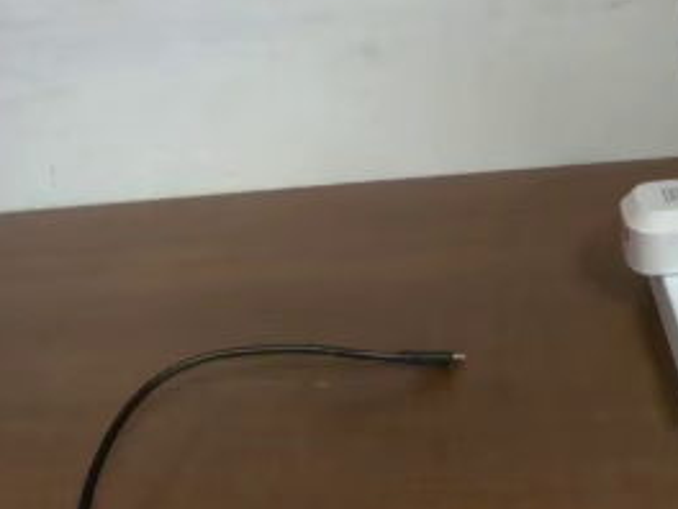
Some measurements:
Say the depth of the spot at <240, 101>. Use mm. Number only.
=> 621
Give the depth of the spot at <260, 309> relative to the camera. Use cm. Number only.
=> 50
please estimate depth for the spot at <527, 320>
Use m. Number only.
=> 0.44
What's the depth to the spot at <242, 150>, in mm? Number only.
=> 640
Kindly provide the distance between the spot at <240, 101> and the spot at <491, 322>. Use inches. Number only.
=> 11
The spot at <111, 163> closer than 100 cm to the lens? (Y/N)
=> Y.
